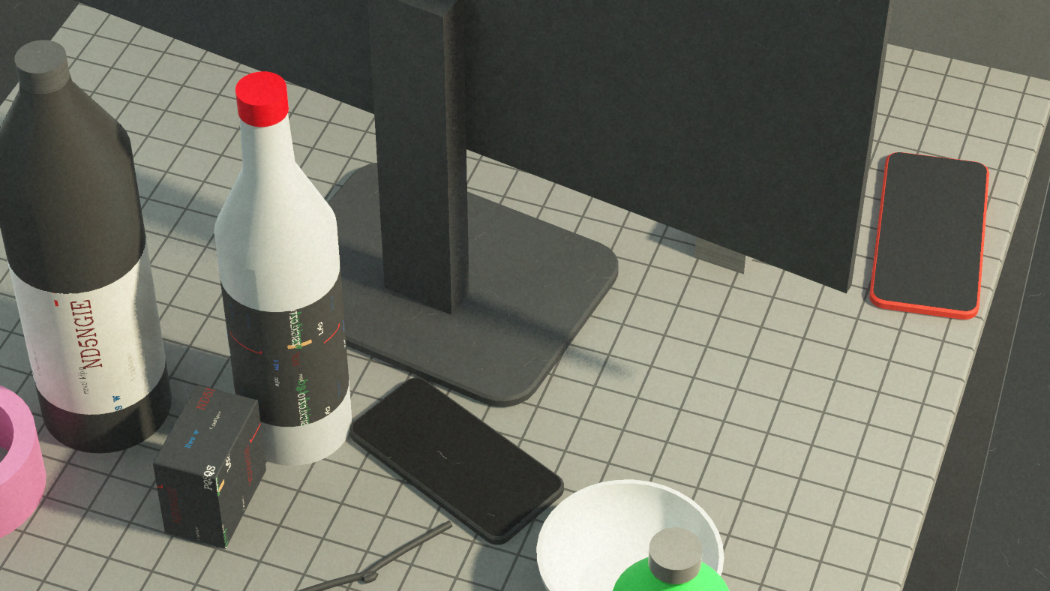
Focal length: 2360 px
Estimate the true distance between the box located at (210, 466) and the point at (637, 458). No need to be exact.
1 foot
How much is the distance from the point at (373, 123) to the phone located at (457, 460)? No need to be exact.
1 foot
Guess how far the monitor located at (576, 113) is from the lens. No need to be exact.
5 feet
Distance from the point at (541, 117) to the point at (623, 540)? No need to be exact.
1 foot
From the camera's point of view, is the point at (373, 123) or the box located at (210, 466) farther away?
the point at (373, 123)
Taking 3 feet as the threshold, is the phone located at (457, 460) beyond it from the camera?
yes
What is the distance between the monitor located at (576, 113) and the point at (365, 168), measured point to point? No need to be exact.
1 foot
